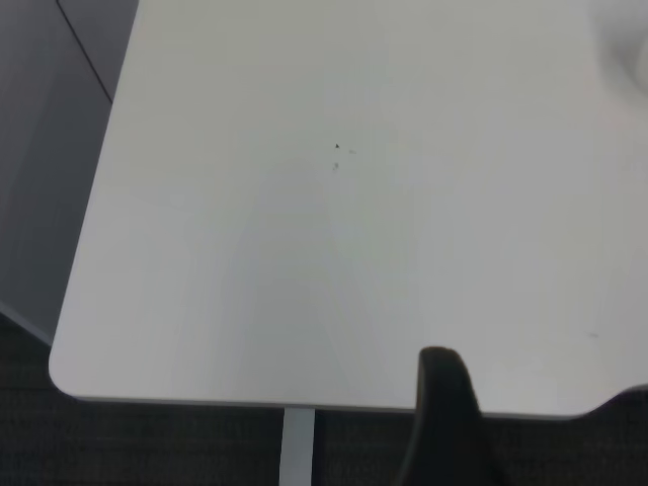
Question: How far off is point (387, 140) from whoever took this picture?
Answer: Roughly 22 inches from the viewpoint.

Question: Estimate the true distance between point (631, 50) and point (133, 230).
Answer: About 19 inches, straight-line.

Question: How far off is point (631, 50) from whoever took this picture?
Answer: The camera is 24 inches from point (631, 50).

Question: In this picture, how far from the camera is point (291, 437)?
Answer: Around 49 inches.

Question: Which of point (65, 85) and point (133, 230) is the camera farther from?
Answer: Farther: point (65, 85)

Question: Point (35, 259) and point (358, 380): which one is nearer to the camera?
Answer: Point (358, 380) is closer.

